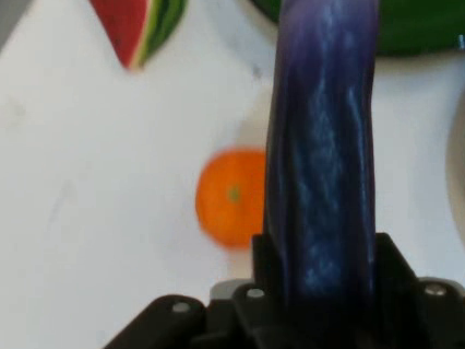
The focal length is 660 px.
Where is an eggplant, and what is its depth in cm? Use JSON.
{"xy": [324, 112], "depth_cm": 16.0}
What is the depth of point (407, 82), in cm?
41.6
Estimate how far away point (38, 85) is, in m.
0.490
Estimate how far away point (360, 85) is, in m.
0.162
